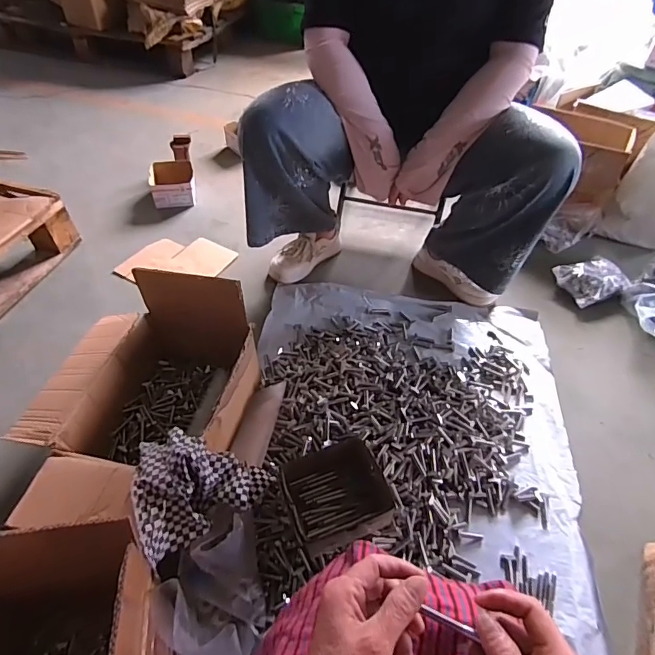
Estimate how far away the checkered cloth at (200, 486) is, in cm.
71.0
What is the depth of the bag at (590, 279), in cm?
125.6
